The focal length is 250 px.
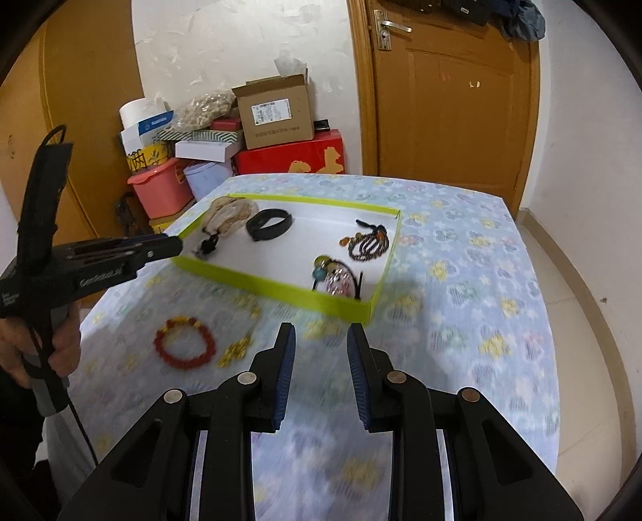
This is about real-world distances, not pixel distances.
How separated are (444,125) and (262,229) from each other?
942 mm

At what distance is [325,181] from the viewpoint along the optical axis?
44.1 cm

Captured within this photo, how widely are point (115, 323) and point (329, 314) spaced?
28.4 centimetres

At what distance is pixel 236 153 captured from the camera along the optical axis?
0.79 m

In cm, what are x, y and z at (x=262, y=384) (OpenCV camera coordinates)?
(-1.9, 3.9, 7.5)

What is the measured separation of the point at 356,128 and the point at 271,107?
367mm

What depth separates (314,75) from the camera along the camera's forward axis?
733 millimetres

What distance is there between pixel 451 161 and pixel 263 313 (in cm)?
107.0

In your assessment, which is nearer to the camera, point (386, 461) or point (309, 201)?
point (386, 461)

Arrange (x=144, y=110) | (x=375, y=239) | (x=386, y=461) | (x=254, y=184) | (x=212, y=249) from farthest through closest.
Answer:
(x=144, y=110) > (x=254, y=184) > (x=212, y=249) > (x=375, y=239) > (x=386, y=461)

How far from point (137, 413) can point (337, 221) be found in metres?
0.33

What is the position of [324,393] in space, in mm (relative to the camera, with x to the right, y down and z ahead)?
(4, 95, 171)

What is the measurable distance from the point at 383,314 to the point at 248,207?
0.834 feet

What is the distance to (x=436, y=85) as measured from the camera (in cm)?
68.6

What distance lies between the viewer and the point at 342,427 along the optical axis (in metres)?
0.15

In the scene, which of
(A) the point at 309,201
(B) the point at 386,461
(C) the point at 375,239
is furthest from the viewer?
(A) the point at 309,201

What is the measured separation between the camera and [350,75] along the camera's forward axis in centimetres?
72.5

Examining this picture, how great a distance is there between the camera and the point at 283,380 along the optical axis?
8.5 cm

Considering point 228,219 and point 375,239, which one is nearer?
point 375,239

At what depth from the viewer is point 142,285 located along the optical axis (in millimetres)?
288

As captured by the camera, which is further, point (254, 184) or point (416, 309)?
point (254, 184)

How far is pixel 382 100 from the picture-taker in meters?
0.76

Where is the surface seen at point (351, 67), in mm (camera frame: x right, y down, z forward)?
(120, -767, 702)
